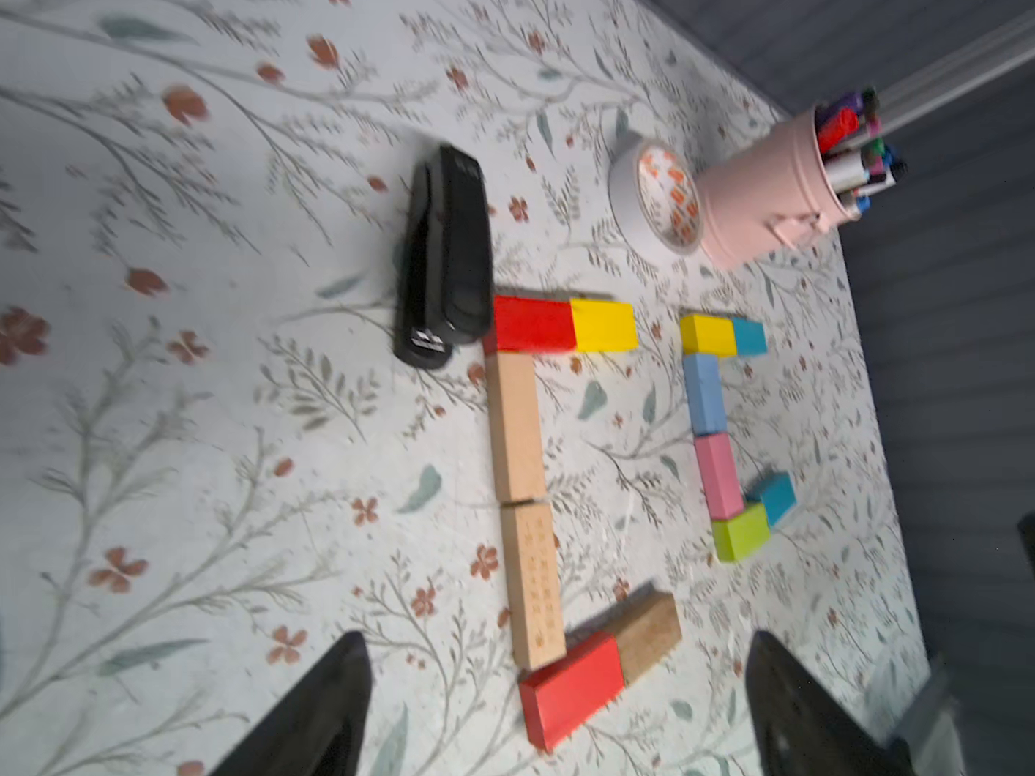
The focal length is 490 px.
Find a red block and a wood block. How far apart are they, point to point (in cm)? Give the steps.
Red block: at (569, 691), depth ≈ 25.6 cm
Wood block: at (530, 547), depth ≈ 25.8 cm
Gap across the image ≈ 7.2 cm
Depth gap = 25.8 − 25.6 = 0.2 cm
Straight-line distance = √(gap across the image² + depth gap²) = √(7.2² + 0.2²) = 7.2 cm
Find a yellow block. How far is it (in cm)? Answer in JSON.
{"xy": [603, 321], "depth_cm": 32.4}
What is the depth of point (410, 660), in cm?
22.0
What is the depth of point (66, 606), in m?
0.155
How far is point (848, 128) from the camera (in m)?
0.360
